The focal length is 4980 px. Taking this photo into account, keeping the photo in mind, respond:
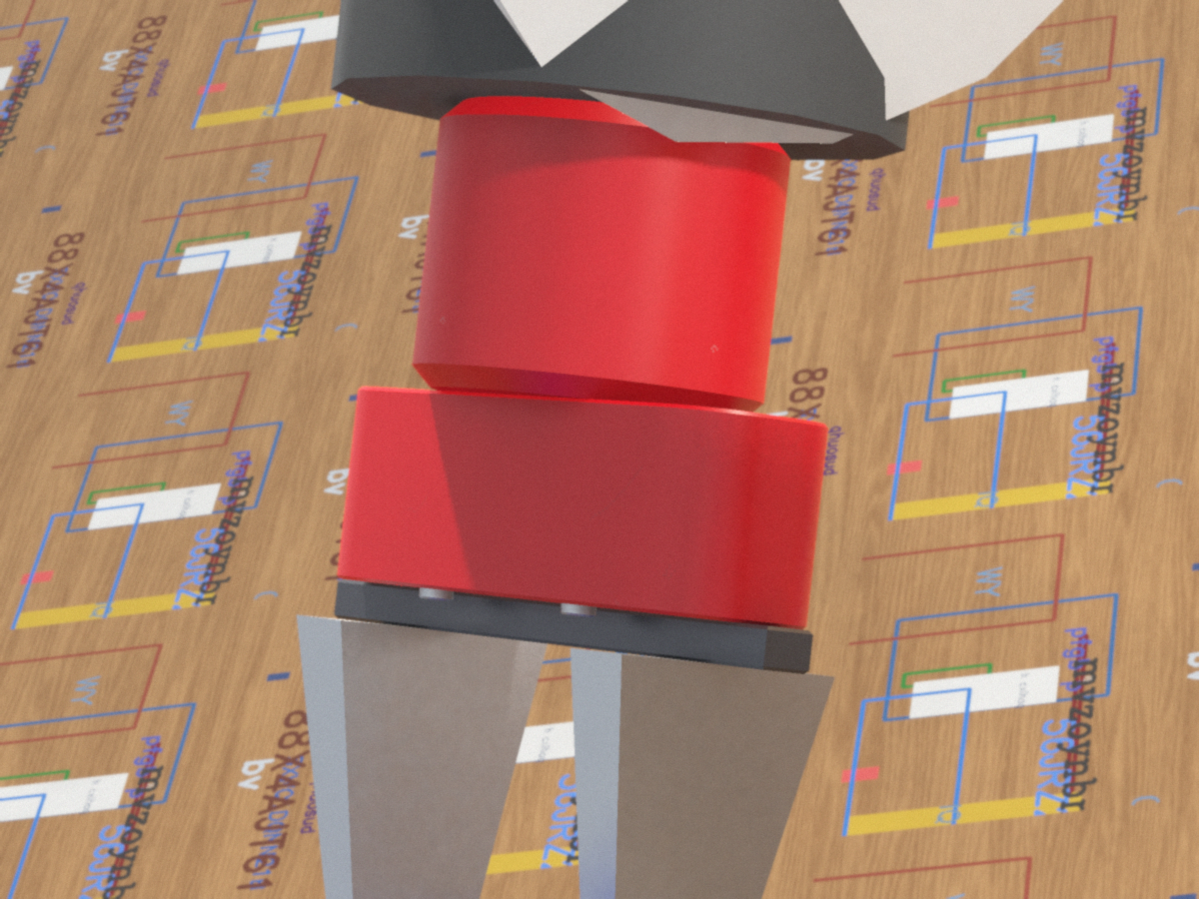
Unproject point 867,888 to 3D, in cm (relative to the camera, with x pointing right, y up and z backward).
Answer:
(14.1, -23.1, -262.0)

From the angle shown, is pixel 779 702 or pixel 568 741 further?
pixel 568 741

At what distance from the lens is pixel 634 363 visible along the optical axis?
0.694m

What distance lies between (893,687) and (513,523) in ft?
6.741

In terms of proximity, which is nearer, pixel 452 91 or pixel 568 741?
pixel 452 91

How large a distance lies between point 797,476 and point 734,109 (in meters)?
0.051

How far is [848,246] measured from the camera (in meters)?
3.114

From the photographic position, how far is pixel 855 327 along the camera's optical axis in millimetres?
3040

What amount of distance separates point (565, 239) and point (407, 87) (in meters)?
0.034

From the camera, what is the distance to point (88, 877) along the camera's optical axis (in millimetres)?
2801

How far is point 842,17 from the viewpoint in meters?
0.692

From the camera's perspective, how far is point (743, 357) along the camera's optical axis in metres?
0.705

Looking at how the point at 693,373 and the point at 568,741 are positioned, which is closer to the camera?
the point at 693,373

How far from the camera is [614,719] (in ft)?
2.220

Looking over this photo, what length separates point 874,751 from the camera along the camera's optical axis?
2709mm

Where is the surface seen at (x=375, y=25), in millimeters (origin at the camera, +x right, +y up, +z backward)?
(-31, 60, -699)

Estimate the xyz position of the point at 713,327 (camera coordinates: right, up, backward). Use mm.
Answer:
(16, 17, -699)

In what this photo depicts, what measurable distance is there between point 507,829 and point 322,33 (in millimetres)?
928

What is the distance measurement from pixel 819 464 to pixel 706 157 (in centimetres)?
4.7

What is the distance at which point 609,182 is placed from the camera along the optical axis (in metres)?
0.694

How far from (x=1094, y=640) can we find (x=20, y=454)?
0.780 m
